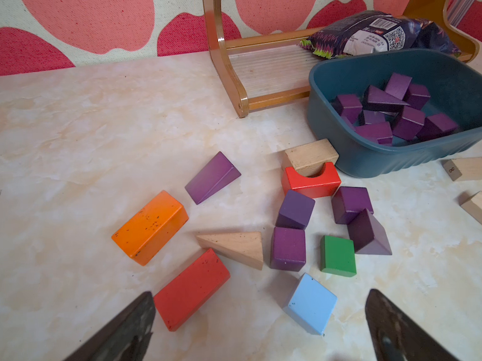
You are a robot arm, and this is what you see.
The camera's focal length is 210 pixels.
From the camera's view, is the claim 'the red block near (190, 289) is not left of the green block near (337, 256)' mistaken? Yes.
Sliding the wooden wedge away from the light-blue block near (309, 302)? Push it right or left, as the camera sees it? Left.
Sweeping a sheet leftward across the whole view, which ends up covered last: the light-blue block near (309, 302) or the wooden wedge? The wooden wedge.
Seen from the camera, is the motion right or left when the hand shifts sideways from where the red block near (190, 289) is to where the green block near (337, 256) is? Right.
